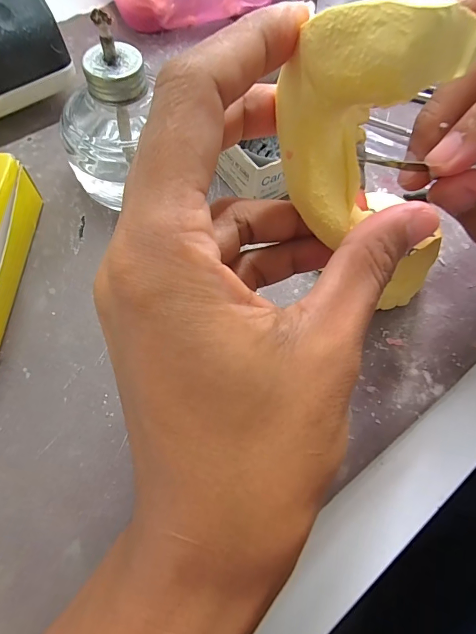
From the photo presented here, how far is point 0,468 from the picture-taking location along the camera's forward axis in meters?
0.162

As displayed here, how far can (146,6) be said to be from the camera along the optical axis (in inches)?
11.13

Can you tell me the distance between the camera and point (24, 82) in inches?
9.06

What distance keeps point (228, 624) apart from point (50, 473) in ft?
0.361

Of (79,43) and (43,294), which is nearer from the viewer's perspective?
(43,294)

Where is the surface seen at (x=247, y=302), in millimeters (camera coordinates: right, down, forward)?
(3, -4, 95)

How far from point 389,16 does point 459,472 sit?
0.586 ft

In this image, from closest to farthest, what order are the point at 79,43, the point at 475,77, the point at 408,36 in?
the point at 408,36 < the point at 475,77 < the point at 79,43

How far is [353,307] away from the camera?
0.102 m

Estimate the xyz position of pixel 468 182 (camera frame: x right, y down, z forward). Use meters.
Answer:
(0.074, -0.043, 0.119)

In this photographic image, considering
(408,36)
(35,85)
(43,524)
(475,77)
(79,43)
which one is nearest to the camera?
(408,36)

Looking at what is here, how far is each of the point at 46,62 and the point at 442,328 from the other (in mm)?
281

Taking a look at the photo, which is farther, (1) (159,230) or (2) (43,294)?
(2) (43,294)

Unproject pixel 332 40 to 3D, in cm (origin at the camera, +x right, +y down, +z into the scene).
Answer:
(2.2, -6.4, 8.7)

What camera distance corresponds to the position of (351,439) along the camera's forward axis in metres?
0.172

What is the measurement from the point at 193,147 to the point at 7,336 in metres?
0.158

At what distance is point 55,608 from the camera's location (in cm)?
14.2

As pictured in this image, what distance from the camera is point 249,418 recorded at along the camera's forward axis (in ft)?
0.280

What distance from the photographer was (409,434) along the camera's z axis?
175 millimetres

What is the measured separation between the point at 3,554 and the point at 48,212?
0.178 m

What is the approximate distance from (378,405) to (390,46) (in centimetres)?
14.7

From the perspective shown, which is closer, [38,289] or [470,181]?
[470,181]

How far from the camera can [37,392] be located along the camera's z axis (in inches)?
6.96
